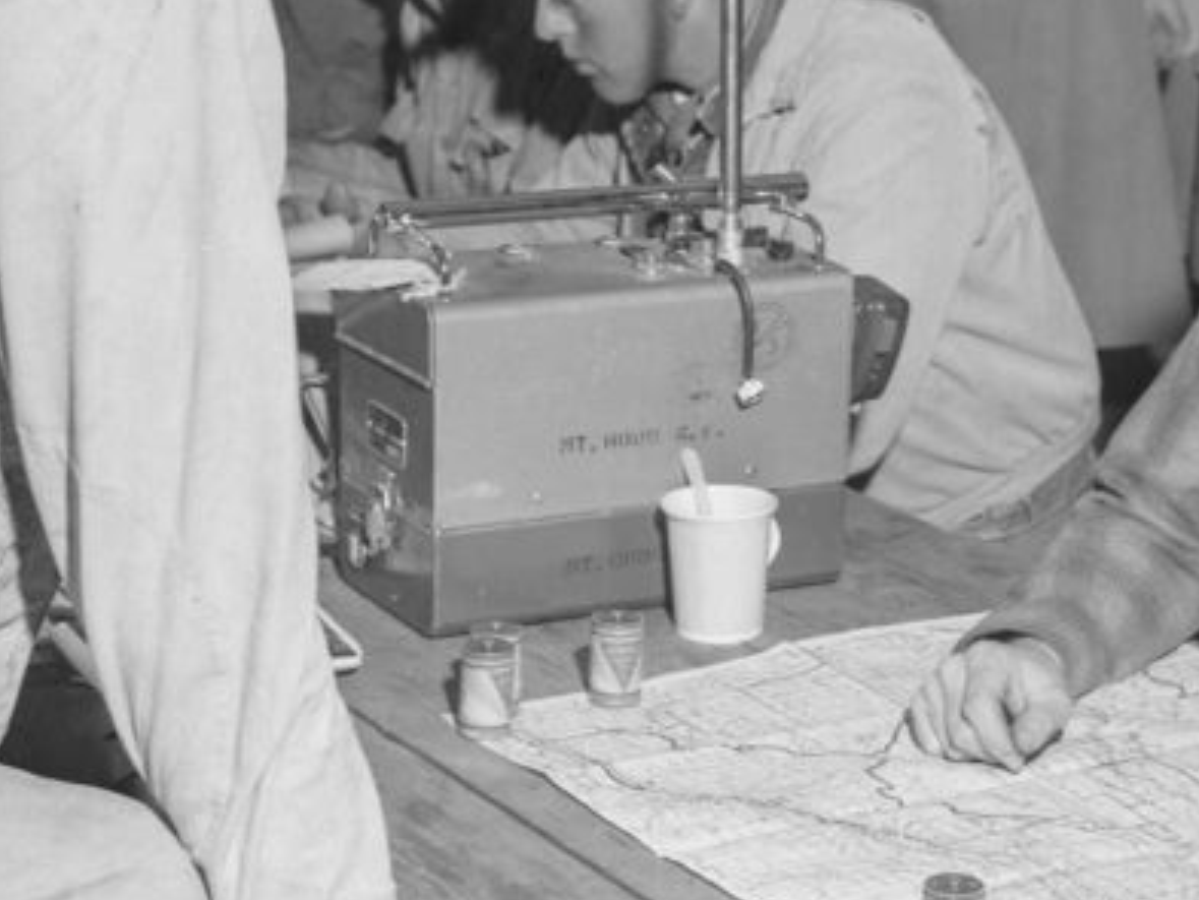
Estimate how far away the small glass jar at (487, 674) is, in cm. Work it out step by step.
Opposite edges: (488, 626), (488, 735)
Physical size ≈ 9.8 cm
Size in the image = 735 - 626 = 109 px
Focal length ≈ 3280 px
Distance from the camera = focal length * physical size / size in the image = 3280 * 9.8 / 109 = 294.9 cm
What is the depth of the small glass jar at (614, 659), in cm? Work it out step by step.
Opposite edges: (614, 612), (614, 706)
Physical size ≈ 8.6 cm
Size in the image = 706 - 612 = 94 px
Distance from the camera = focal length * physical size / size in the image = 3280 * 8.6 / 94 = 300.1 cm
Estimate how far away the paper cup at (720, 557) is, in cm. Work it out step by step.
Opposite edges: (720, 483), (720, 650)
Physical size ≈ 16.3 cm
Size in the image = 650 - 483 = 167 px
Distance from the camera = focal length * physical size / size in the image = 3280 * 16.3 / 167 = 320.1 cm
